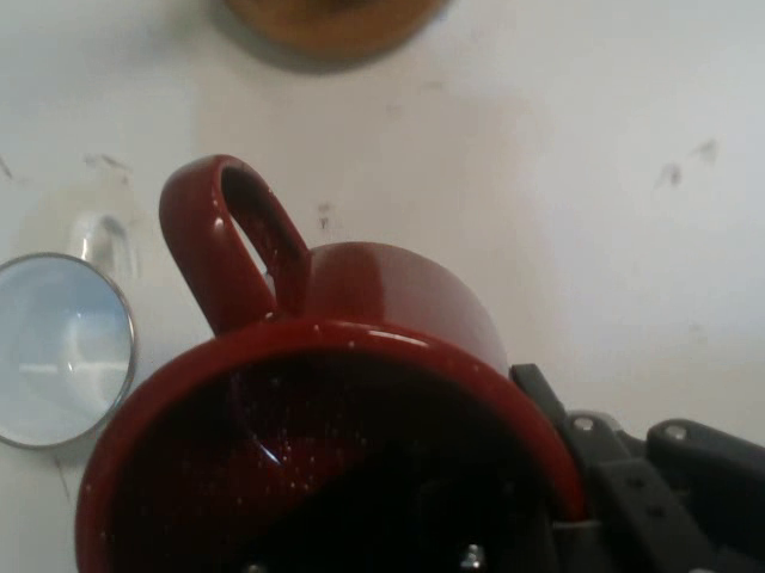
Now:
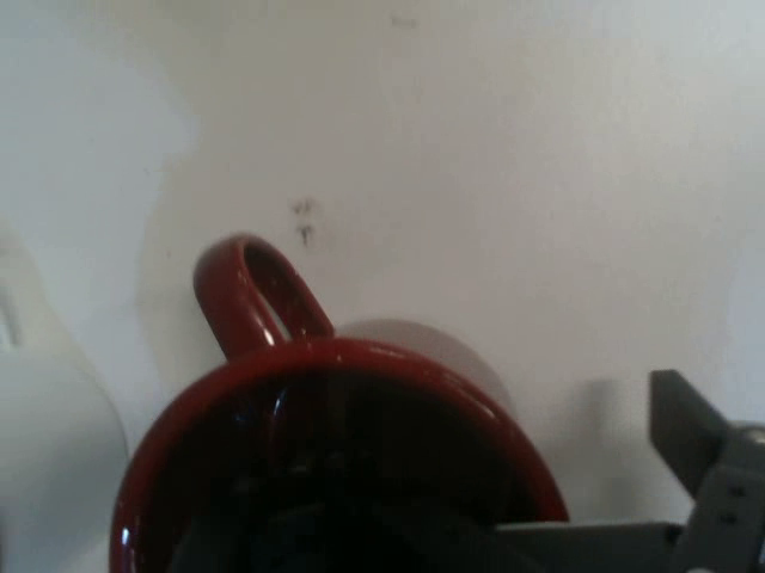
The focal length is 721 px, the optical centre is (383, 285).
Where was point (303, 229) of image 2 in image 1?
[322, 219]
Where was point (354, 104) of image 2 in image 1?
[363, 145]
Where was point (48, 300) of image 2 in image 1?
[162, 252]
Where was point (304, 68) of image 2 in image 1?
[335, 123]
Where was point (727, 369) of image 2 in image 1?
[578, 319]
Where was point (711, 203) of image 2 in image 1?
[572, 217]
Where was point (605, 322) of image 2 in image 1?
[505, 286]
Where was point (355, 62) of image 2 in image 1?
[366, 121]
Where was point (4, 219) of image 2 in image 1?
[141, 200]
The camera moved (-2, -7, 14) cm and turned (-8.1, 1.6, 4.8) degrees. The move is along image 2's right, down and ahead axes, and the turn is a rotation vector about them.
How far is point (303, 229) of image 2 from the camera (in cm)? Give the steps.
Same point in image 1: (322, 219)
Lens distortion: small
Without the rotation = (322, 219) rotated by (8.1, -1.6, -4.8) degrees = (290, 120)
Shift in y = 120 − 229 = -109 px
Pixels from centre = 120 − 285 = -165 px
Depth = (focal length × move down − pixels from centre × move ahead) ÷ shift = (721 × (-7) − (-165) × 14) ÷ (-109) = (-5047 − (-2310)) ÷ (-109) = -2737 ÷ (-109) = 25.1 cm
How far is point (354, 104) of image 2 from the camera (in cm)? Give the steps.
Same point in image 1: (363, 145)
Lens distortion: small
Without the rotation = (363, 145) rotated by (8.1, -1.6, -4.8) degrees = (325, 38)
Shift in y = 38 − 104 = -66 px
Pixels from centre = 38 − 285 = -247 px
Depth = (focal length × move down − pixels from centre × move ahead) ÷ shift = (721 × (-7) − (-247) × 14) ÷ (-66) = (-5047 − (-3458)) ÷ (-66) = -1589 ÷ (-66) = 24.1 cm
